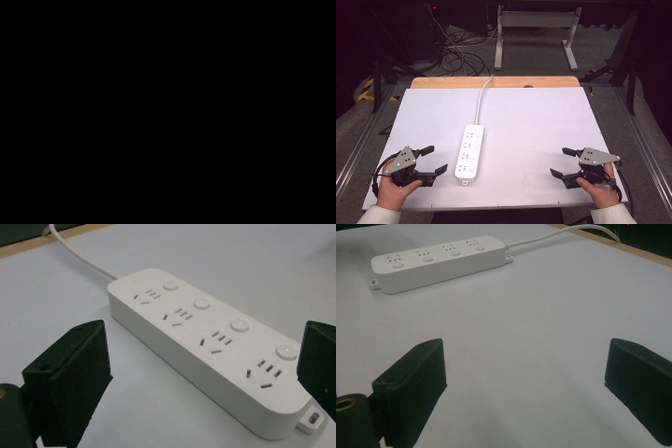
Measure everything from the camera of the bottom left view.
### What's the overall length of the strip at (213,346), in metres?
0.218 m, roughly.

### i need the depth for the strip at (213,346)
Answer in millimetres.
Roughly 186 mm from the viewpoint.

